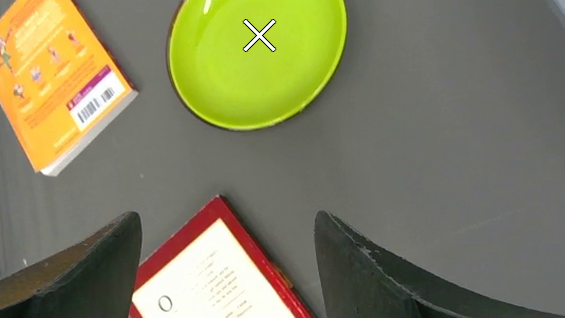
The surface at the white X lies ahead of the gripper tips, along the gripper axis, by 0.225 m.
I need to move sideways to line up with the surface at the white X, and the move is 0.023 m to the right.
